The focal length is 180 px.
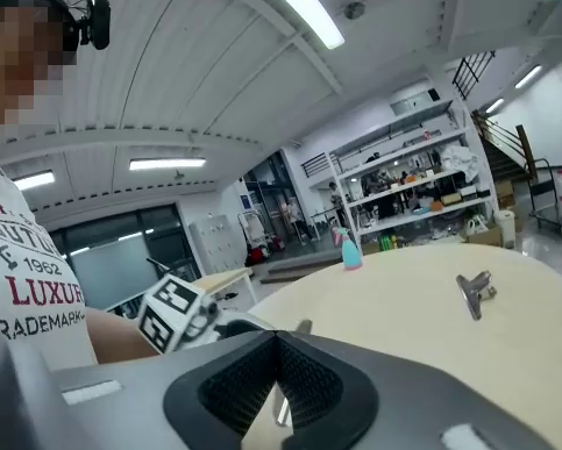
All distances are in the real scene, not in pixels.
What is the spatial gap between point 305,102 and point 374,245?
2.52m

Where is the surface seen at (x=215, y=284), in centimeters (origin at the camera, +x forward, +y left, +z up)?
(154.5, 61.8, -55.9)

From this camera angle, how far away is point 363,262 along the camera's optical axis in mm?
795

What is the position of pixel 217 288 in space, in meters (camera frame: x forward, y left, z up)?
(1.519, 0.600, -0.595)

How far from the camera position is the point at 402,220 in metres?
2.04

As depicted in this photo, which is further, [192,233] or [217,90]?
[192,233]

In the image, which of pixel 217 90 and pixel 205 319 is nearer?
pixel 205 319

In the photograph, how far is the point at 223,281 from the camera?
5.255ft

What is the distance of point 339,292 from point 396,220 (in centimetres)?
209.0

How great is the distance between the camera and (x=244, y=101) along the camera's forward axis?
2.16 m

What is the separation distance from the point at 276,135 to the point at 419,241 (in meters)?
3.02

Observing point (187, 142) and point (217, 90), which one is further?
point (187, 142)

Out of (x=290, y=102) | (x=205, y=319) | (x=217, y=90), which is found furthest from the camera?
(x=290, y=102)

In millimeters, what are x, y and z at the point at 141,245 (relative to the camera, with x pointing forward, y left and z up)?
(3134, 2978, -405)

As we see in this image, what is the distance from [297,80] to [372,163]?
1515mm

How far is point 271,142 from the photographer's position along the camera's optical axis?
11.018 ft

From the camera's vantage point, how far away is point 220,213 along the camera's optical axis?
4.36 m

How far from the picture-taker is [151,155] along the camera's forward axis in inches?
91.39

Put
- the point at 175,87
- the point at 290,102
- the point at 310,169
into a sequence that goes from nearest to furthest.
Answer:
the point at 175,87
the point at 290,102
the point at 310,169

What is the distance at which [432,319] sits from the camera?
275 millimetres

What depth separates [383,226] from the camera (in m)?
2.22

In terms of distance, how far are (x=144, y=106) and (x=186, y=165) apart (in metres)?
1.08

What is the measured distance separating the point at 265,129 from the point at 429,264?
3.30m
